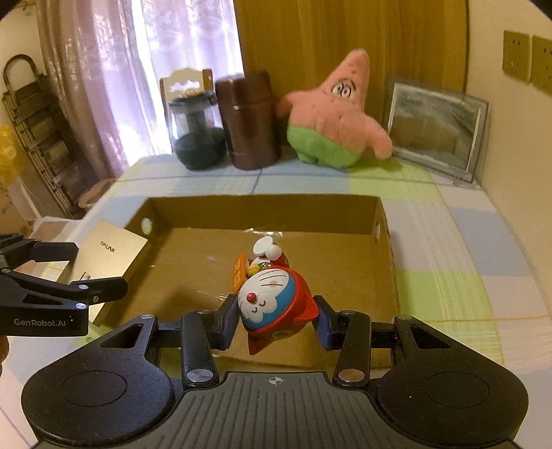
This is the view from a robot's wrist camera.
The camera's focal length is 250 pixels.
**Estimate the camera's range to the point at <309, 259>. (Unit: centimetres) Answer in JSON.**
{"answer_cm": 32.8}

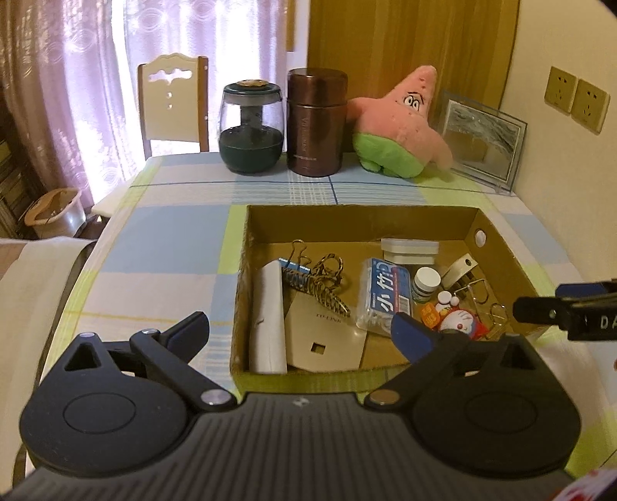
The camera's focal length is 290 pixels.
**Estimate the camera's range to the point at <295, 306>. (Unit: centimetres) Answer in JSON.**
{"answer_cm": 31.0}

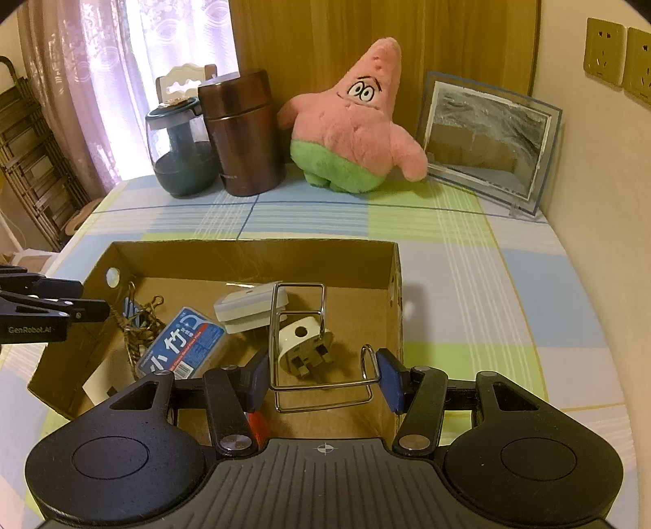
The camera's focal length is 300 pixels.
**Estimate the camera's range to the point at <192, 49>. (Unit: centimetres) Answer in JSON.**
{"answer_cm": 99.1}

